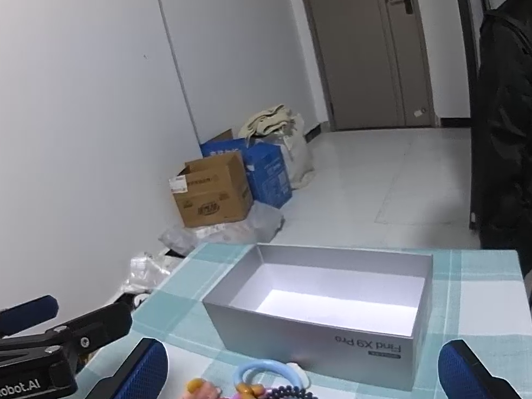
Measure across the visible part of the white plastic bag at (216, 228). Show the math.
Actual size ≈ 51.2 cm
Endpoints: (159, 238), (283, 218)
Size in pixels = √((283 - 159)² + (238 - 218)²) = 126 px
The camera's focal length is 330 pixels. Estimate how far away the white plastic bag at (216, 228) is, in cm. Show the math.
Depth = focal length · actual size / size in pixels = 330 · 51.2 / 126 = 134.1 cm
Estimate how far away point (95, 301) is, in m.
0.994
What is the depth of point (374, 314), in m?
0.311
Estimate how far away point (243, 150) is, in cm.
134.8
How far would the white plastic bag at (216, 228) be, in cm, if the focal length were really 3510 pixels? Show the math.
Depth = focal length · actual size / size in pixels = 3510 · 51.2 / 126 = 1426.3 cm
